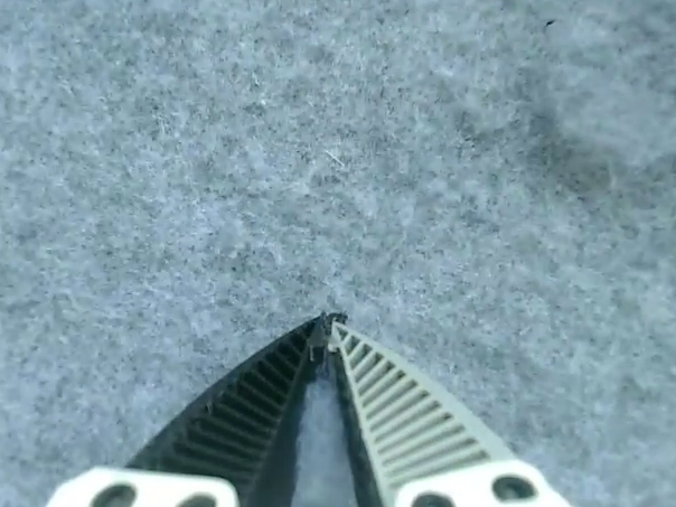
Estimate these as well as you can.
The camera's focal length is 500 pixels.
Prompt: Depth of the point at (103, 317) from the viewer? A rough figure will do.
Response: around 14cm

Prompt: What's the z-distance of the point at (535, 479) from the camera? A rough figure will do.
Response: around 7cm

Prompt: I want to know how far the point at (556, 282) is from the camera. A rough figure will do.
Response: around 13cm

Prompt: Which object, the point at (278, 431) or the point at (533, 202), has more distance to the camera?
Response: the point at (533, 202)

Prompt: I need to know which is nearer the camera, the point at (491, 462) or the point at (500, 118).
Response: the point at (491, 462)

